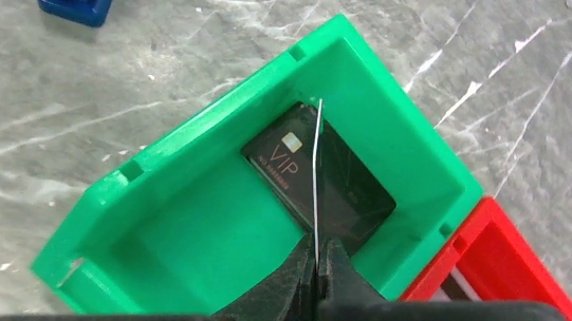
Right or left — which way should the gripper go to line up with the green tray near <178, 232>?

left

If the gripper were moved 8 centimeters forward, would its fingertips pass beyond the green tray near <178, 232>? (Y/N)

Y

Please say whether the black card near <356, 202> appears left or right of the green tray near <178, 232> in the photo.

right

